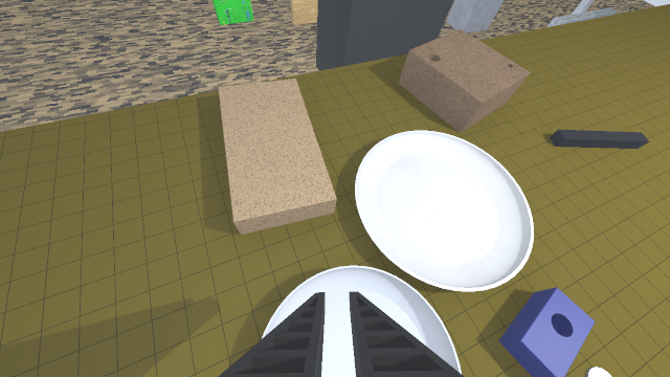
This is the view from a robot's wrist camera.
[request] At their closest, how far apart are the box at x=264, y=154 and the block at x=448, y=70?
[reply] 16.2 centimeters
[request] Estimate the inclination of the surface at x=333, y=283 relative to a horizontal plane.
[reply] 34°
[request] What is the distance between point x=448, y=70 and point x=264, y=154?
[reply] 26.4 centimeters
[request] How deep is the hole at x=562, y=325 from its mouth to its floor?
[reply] 1.5 centimeters
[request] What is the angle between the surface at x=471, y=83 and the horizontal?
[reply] 0°
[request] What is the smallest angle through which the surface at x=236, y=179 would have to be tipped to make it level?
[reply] 0°
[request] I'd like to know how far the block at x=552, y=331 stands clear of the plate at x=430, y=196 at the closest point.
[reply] 2.7 centimeters
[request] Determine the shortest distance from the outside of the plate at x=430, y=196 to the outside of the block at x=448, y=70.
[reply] 3.3 centimeters
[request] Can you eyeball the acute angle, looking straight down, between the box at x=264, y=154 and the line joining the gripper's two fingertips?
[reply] 74°
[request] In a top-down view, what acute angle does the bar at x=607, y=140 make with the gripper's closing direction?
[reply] 2°
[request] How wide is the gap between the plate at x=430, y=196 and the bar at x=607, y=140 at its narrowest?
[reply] 12.4 centimeters
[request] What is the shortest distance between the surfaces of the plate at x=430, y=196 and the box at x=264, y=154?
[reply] 2.1 centimeters
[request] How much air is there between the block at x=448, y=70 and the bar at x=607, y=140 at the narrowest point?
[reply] 7.9 centimeters
